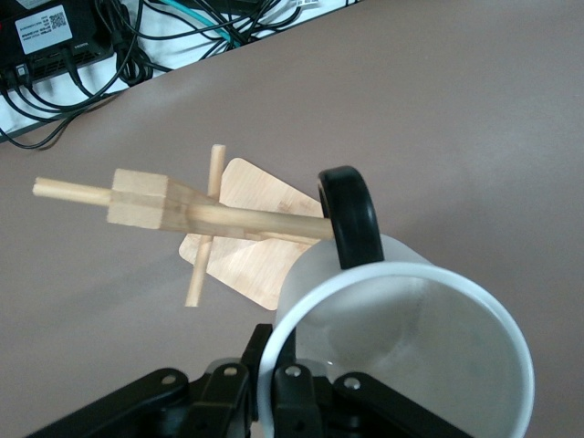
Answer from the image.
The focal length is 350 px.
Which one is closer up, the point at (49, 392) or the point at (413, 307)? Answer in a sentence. Of the two, the point at (49, 392) and the point at (413, 307), the one nearest the camera is the point at (413, 307).
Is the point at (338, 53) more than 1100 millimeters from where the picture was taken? No
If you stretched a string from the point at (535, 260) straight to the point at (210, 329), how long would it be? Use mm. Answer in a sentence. The segment joining the point at (535, 260) and the point at (210, 329) has a length of 455 millimeters.
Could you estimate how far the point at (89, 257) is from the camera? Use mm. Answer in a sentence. The camera sees the point at (89, 257) at a depth of 506 millimeters.
